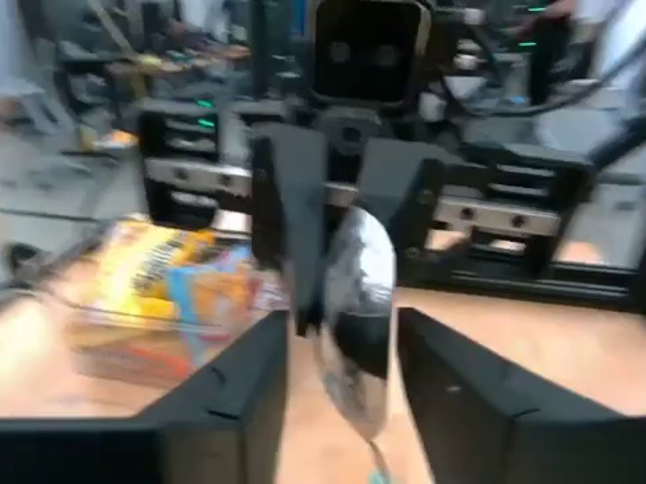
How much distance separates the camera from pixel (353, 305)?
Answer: 0.096 metres.
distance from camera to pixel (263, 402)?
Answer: 0.071 metres.
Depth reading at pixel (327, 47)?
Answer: 0.180 metres.
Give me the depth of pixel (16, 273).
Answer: 0.559 metres.
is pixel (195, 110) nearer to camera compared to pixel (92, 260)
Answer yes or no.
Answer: Yes.
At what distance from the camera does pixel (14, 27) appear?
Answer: 4.505 metres.
